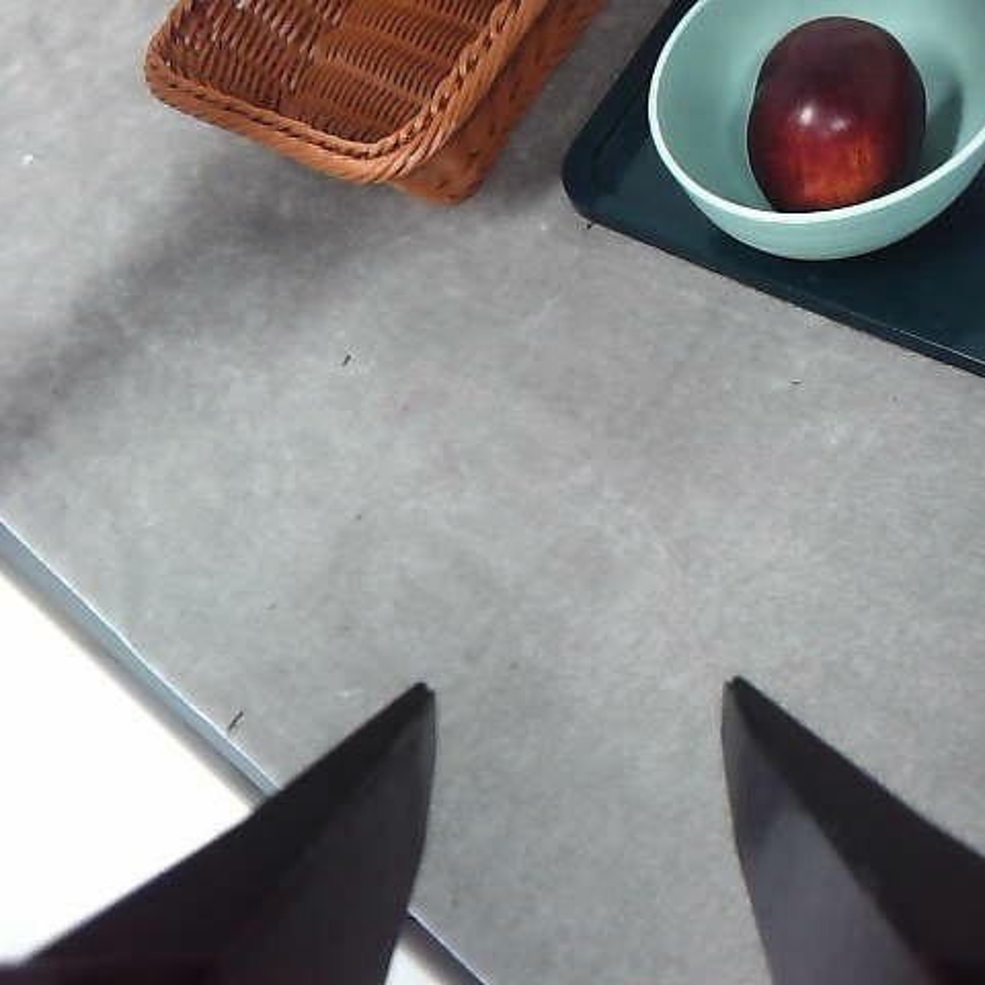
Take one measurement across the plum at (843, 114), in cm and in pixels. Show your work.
Actual size ≈ 5.6 cm
Edges: (750, 114), (924, 114)
Size in the image = 924 - 750 = 174 px
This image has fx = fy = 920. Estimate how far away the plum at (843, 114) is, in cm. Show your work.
Distance = focal length × actual size / size in the image = 920 × 5.6 / 174 = 29.6 cm
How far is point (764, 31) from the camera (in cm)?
34.7
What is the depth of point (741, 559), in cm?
31.7
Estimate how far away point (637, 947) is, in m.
0.285
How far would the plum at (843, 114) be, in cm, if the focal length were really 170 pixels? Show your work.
Distance = focal length × actual size / size in the image = 170 × 5.6 / 174 = 5.5 cm
